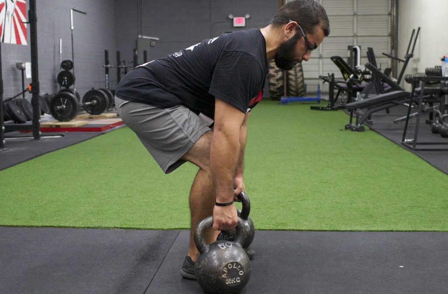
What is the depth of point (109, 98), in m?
8.711
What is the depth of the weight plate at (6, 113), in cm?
589.8
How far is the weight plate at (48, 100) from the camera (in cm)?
746.1
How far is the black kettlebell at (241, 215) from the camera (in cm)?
172.6
